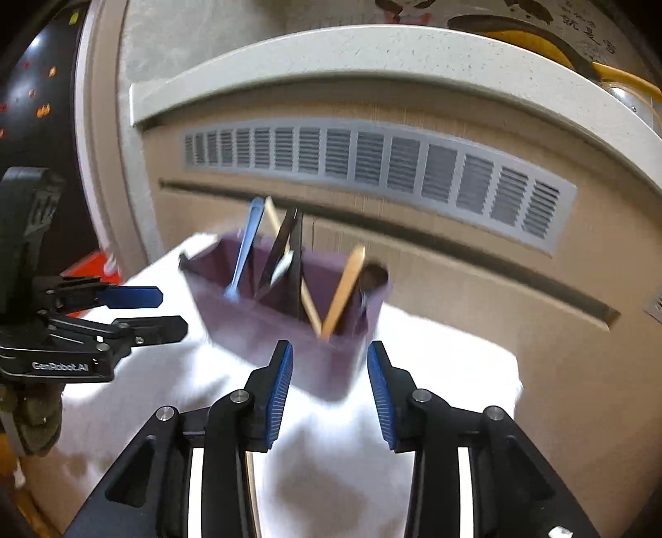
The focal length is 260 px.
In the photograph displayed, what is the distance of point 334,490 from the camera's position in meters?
0.156

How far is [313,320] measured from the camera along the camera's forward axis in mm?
245

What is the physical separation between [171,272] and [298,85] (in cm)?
35.0

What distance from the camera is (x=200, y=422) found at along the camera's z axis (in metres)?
0.064

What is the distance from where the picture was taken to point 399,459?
17.8 centimetres

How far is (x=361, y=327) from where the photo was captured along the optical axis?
17.5cm

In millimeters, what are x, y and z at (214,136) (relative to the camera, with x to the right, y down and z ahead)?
(-185, -232, 333)

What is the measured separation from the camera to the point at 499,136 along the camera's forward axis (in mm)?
172

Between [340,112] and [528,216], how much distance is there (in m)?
0.229

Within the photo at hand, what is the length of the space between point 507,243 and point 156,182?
2.281 ft

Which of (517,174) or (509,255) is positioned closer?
(517,174)

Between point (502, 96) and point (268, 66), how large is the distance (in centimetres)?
24.9

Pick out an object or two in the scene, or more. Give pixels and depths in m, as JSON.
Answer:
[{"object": "grey vent", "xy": [372, 161], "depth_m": 0.252}, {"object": "cabinet", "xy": [413, 256], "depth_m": 0.288}]

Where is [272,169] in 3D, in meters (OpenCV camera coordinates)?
(-0.078, -0.151, 0.318)

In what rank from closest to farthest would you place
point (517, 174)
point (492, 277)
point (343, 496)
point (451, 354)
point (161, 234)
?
1. point (343, 496)
2. point (517, 174)
3. point (492, 277)
4. point (451, 354)
5. point (161, 234)

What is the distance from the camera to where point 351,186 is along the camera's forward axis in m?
0.280

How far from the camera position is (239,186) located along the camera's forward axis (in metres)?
0.362

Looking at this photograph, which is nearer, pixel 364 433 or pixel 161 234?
pixel 364 433
